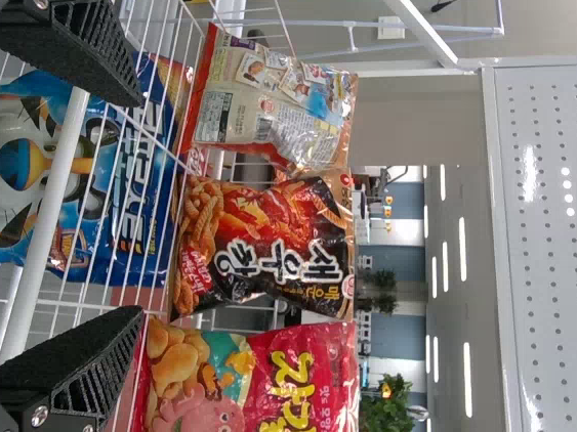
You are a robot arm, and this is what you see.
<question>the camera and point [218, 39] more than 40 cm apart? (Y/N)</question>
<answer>Y</answer>
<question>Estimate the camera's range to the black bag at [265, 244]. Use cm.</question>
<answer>41.2 cm, roughly.</answer>
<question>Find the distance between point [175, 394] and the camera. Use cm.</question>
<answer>Point [175, 394] sits about 36.4 cm away.</answer>
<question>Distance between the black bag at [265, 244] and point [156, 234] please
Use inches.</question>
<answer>Best guess: 5.4 in.</answer>
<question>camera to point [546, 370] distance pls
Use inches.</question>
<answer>15.4 in or so.</answer>
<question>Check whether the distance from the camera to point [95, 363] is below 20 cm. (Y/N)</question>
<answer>Y</answer>
